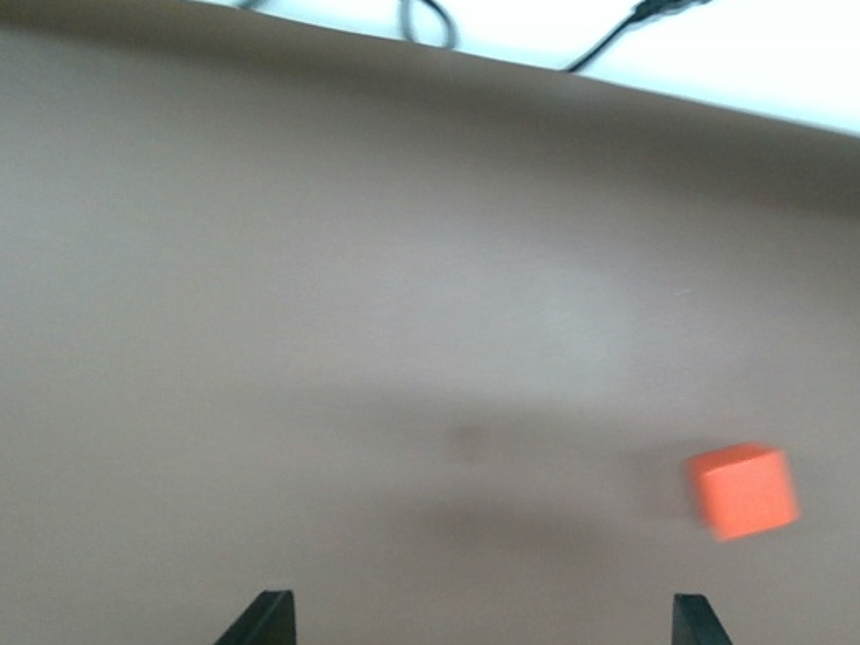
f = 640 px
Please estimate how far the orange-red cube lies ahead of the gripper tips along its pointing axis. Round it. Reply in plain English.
The orange-red cube is 10 inches ahead.

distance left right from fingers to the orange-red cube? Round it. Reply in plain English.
6 inches right.

